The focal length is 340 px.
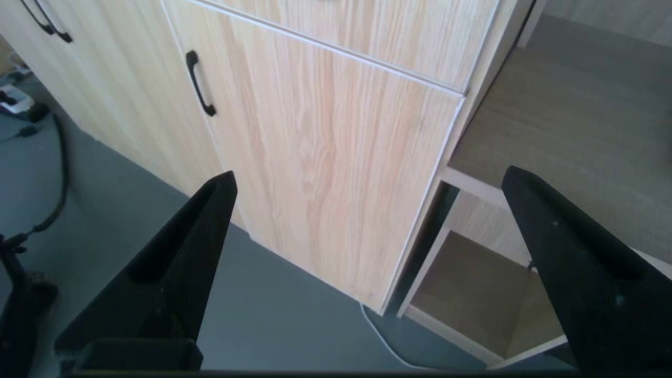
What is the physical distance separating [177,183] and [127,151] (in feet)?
0.78

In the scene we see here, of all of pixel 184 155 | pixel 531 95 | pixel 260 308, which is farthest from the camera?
pixel 260 308

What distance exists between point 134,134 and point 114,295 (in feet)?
3.49

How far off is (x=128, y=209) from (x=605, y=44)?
1.46 meters

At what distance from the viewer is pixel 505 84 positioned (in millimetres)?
538

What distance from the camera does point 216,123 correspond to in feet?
2.14

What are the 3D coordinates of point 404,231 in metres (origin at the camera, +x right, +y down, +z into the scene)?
(0.115, 0.064, 0.583)

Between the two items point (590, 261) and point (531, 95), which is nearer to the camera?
point (590, 261)

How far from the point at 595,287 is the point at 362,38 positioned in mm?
338

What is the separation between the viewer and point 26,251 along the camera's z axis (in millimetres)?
1192

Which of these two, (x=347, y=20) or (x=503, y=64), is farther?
(x=503, y=64)

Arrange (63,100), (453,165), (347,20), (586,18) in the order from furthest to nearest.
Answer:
(63,100) → (586,18) → (453,165) → (347,20)

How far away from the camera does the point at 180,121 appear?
743 mm

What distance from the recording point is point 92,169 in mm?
1390

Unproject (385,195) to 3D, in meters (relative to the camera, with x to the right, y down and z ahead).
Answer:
(0.077, 0.004, 0.537)

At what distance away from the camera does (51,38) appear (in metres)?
0.81

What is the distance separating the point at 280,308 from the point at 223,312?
6.70 inches

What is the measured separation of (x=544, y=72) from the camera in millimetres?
556

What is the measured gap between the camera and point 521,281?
95.2 centimetres

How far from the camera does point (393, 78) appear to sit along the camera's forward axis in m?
0.38

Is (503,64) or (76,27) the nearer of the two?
(503,64)

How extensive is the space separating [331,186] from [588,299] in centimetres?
51.8

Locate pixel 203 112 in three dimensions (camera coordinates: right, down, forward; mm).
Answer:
(-252, -153, 656)
